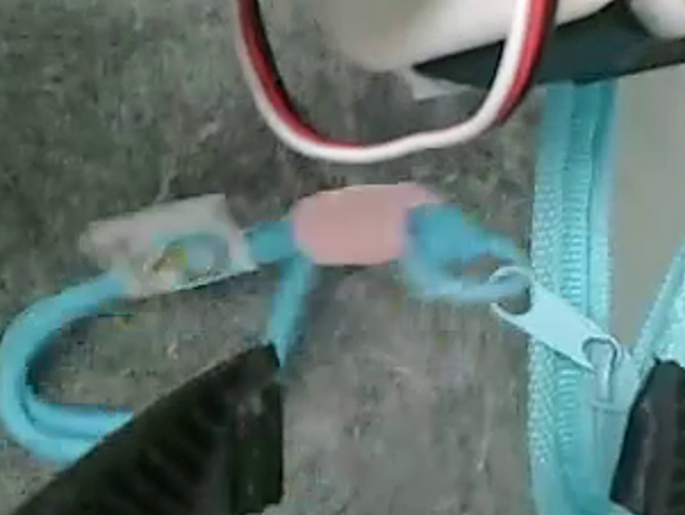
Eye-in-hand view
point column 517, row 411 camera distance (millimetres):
264
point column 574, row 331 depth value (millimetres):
187
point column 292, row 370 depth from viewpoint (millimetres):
249
